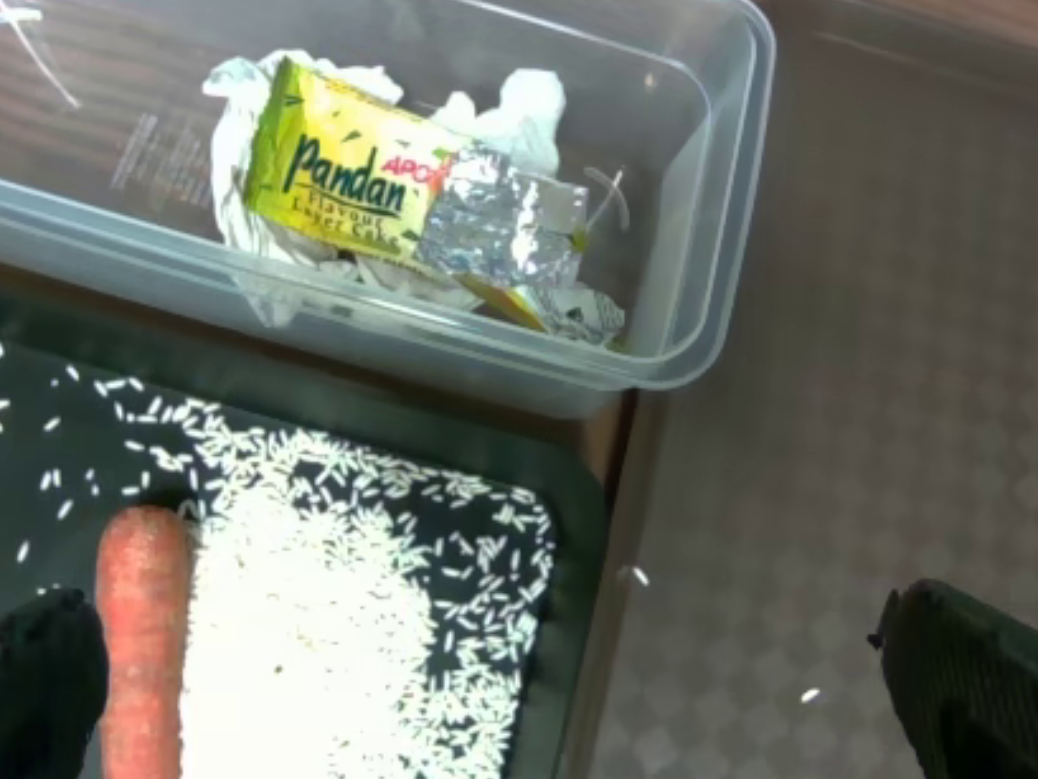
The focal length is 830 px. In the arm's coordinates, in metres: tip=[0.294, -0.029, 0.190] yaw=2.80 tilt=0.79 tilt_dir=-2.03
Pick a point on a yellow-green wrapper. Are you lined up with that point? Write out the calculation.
Yellow-green wrapper: pixel (348, 156)
Where the gripper would land if it went straight down: (419, 625)
Error right in the image ≈ -0.030 m
Error up in the image ≈ 0.151 m
Image right, in the arm's axes = (cos(yaw), sin(yaw)) = (cos(2.80), sin(2.80)) = (-0.942, 0.335)
Image up, in the arm's axes = (-sin(yaw), cos(yaw)) = (-0.335, -0.942)
Move = error right × image right + error up × image up = -0.030 × (-0.942, 0.335) + 0.151 × (-0.335, -0.942) = (-0.022, -0.152) m
Target = tip + move = (0.294, -0.029) + (-0.022, -0.152) = (0.272, -0.181) m
Length of the move = √((-0.022)² + (-0.152)²) = 0.154 m
Lined up (within 0.02 m)? 0.154 ≥ 0.02, so no
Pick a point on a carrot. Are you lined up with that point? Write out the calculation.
Carrot: pixel (145, 536)
Where the gripper would land if it went straight down: (419, 625)
Error right in the image ≈ -0.087 m
Error up in the image ≈ 0.025 m
Image right, in the arm's axes = (cos(yaw), sin(yaw)) = (cos(2.80), sin(2.80)) = (-0.942, 0.335)
Image up, in the arm's axes = (-sin(yaw), cos(yaw)) = (-0.335, -0.942)
Move = error right × image right + error up × image up = -0.087 × (-0.942, 0.335) + 0.025 × (-0.335, -0.942) = (0.074, -0.053) m
Target = tip + move = (0.294, -0.029) + (0.074, -0.053) = (0.368, -0.082) m
Length of the move = √(0.074² + (-0.053)²) = 0.091 m
Lined up (within 0.02 m)? 0.091 ≥ 0.02, so no
